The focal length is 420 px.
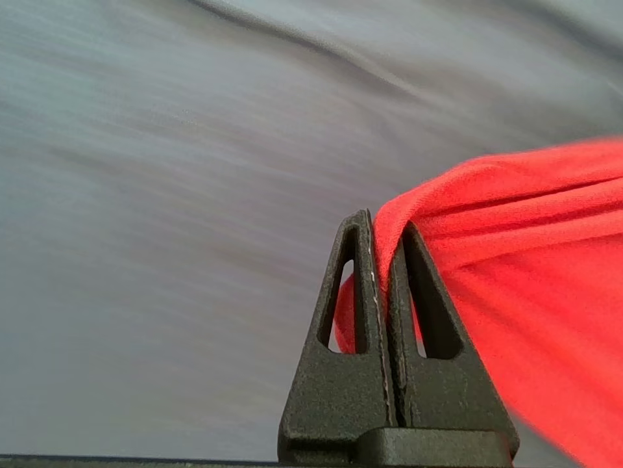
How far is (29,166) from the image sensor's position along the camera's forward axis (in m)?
0.21

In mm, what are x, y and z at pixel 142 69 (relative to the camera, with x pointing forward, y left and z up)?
(222, 86, 83)

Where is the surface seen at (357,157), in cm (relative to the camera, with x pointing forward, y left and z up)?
(20.9, -2.3, 3.7)

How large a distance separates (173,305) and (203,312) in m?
0.01

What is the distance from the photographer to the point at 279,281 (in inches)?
7.45

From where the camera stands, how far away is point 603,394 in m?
0.17

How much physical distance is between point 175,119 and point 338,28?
0.328ft

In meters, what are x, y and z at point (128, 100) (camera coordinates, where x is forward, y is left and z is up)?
(0.217, 0.090, 0.066)

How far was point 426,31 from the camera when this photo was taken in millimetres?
231

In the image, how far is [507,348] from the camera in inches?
6.83

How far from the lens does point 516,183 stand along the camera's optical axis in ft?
0.57

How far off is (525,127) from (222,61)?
0.16m

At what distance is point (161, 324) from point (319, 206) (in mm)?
86

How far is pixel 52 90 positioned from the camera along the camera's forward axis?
0.719ft

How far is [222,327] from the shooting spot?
0.18m

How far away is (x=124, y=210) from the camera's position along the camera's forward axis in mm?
199

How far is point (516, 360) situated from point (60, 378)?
0.19 m
